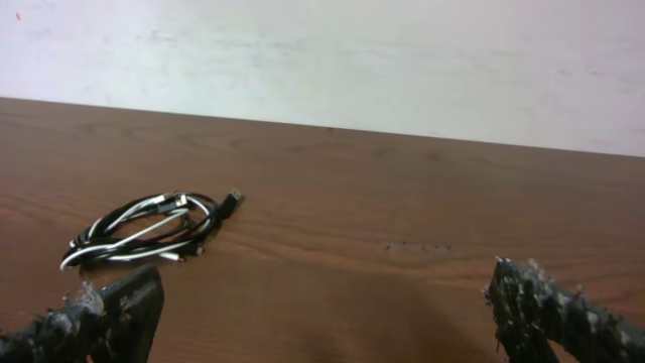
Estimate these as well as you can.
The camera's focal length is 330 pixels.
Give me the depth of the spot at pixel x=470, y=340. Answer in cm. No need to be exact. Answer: Approximately 26 centimetres
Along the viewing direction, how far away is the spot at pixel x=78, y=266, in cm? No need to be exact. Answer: Approximately 32 centimetres
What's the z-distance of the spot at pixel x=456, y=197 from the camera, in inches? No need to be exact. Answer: Approximately 17 inches
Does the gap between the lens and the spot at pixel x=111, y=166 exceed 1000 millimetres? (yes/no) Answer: No
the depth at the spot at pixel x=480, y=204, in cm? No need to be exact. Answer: Approximately 43 centimetres
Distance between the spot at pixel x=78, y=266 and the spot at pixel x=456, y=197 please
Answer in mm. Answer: Approximately 440 millimetres
